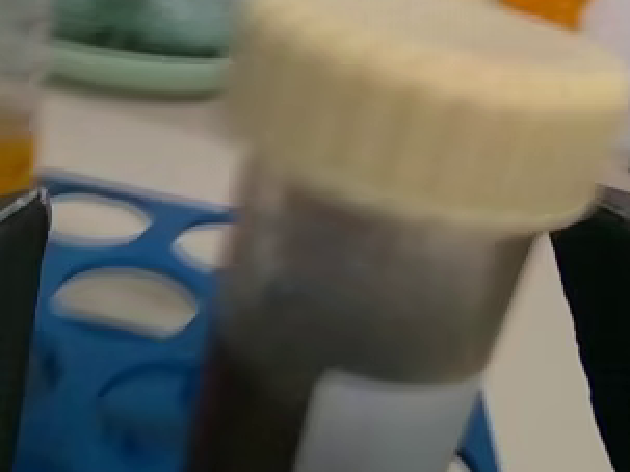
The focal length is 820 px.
dist pixel (279, 260) to pixel (350, 65)?
[A] 0.021 meters [B] 0.045 meters
[A] 0.021 meters

Looking at this photo, what's the depth of pixel (269, 227)?
[A] 0.077 meters [B] 0.112 meters [C] 0.161 meters
[A] 0.077 meters

Which is nearer to the camera, would you say: pixel (456, 173) or pixel (188, 28)?
[A] pixel (456, 173) [B] pixel (188, 28)
[A] pixel (456, 173)

